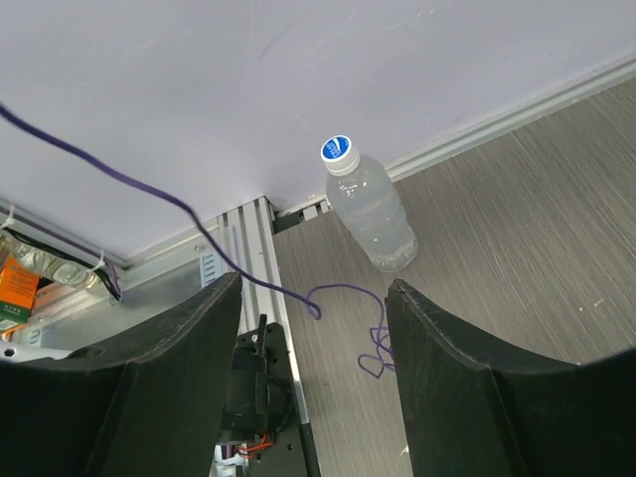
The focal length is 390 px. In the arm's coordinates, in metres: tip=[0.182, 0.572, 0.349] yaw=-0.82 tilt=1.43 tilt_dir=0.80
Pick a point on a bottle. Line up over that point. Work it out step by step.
Bottle: at (363, 196)
Where the gripper would land: (427, 403)
Gap right in the picture ~ -0.015 m
Gap up in the picture ~ 0.160 m
Picture right, in the arm's axes = (cos(yaw), sin(yaw)) = (cos(-0.82), sin(-0.82)) = (0.682, -0.731)
Picture up, in the arm's axes = (-sin(yaw), cos(yaw)) = (0.731, 0.682)
Move = gap right * picture right + gap up * picture up = -0.015 * (0.682, -0.731) + 0.160 * (0.731, 0.682) = (0.107, 0.120) m
Target = tip + move = (0.182, 0.572) + (0.107, 0.120) = (0.289, 0.692) m
Distance to move = sqrt(0.107**2 + 0.120**2) = 0.161 m
Lined up before the move (within 0.02 m)? 0.161 >= 0.02, so no
